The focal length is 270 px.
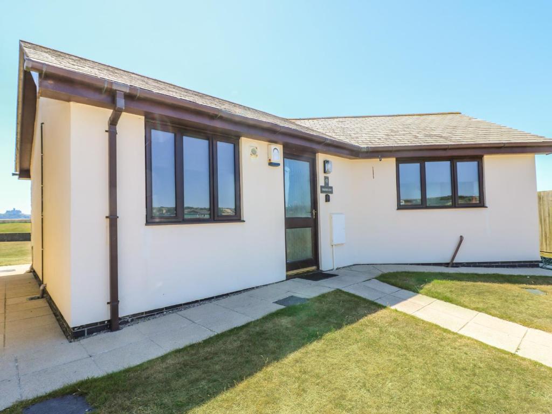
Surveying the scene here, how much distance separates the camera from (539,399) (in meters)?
2.32

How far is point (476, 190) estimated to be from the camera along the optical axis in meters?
7.84

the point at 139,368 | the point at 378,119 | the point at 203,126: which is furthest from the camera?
the point at 378,119

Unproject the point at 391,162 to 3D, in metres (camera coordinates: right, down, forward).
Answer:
(3.36, -1.30, 7.86)

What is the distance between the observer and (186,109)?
4324 millimetres

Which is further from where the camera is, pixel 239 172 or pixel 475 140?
pixel 475 140

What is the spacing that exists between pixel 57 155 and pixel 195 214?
237 centimetres

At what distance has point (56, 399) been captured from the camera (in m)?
2.25

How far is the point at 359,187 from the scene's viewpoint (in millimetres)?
7977

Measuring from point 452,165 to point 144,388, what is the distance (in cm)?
878

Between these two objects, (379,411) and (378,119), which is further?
(378,119)

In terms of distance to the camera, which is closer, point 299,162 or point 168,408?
point 168,408

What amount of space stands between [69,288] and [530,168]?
11017 millimetres

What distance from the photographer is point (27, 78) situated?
498 centimetres

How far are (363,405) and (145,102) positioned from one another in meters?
4.42

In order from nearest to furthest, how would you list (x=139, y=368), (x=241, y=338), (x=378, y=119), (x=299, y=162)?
(x=139, y=368) → (x=241, y=338) → (x=299, y=162) → (x=378, y=119)

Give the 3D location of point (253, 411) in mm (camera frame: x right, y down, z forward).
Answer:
(-174, 1589, 2094)

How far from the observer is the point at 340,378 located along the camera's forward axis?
8.46 ft

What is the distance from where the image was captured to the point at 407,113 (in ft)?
39.4

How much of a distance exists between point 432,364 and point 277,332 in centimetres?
175

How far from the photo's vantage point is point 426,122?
1046 centimetres

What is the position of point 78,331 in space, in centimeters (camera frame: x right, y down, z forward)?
(-254, 160, 346)

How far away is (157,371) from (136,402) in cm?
47
